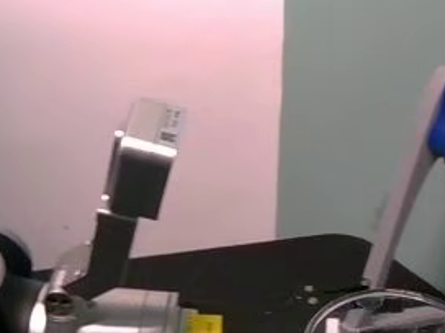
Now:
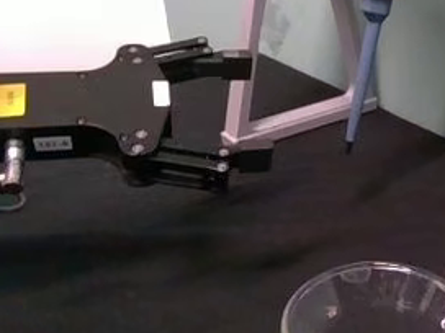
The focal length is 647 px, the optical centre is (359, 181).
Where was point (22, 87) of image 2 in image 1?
[219, 319]
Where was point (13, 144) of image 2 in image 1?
out of view
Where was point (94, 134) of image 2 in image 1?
out of view
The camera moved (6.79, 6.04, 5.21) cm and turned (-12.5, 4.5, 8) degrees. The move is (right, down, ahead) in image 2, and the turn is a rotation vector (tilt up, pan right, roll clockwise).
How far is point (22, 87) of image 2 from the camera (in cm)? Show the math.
Same point in image 1: (219, 319)
Lens distortion: small
With the camera's turn undone = (219, 319) rotated by (12.5, -4.5, -8) degrees = (180, 199)
Disparity in x = 180 − 22 = 158 px
Pixels from centre = 180 − 359 = -179 px
Depth = (focal length × move right − pixels from centre × move ahead) / disparity = (647 × 6.79 − (-179) × 5.21) / 158 = (4393.13 − (-932.59)) / 158 = 5325.72 / 158 = 33.7 cm
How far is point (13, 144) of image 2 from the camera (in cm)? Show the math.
Same point in image 1: out of view, so can't triangulate
Estimated depth ≈ 31.6 cm
